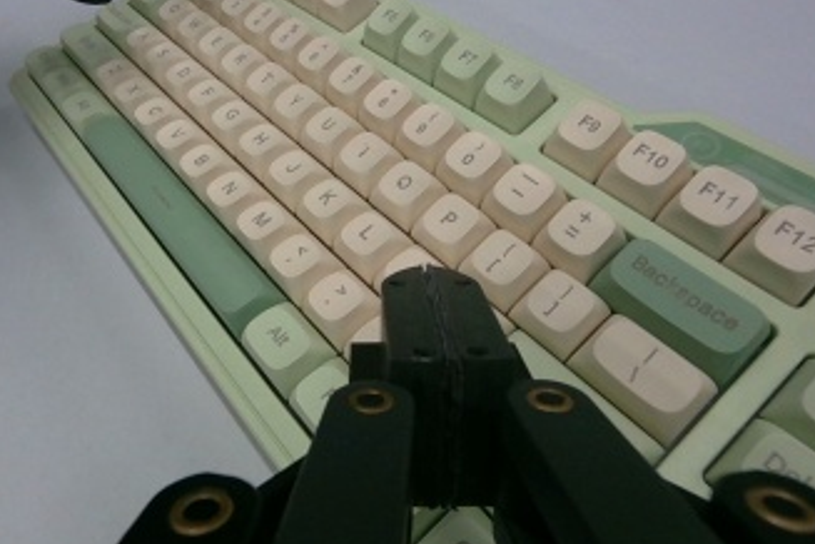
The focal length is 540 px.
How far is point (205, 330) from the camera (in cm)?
15.4
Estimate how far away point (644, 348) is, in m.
0.121
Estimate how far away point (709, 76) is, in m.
0.202
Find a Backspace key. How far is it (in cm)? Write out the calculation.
Pixel: (679, 305)
Opposite edges: (660, 338), (705, 276)
Size in the image = √((705 - 660)² + (338 - 276)²) = 77 px
Actual size ≈ 1.8 cm
Distance from the camera = focal length × actual size / size in the image = 540 × 1.8 / 77 = 12.6 cm
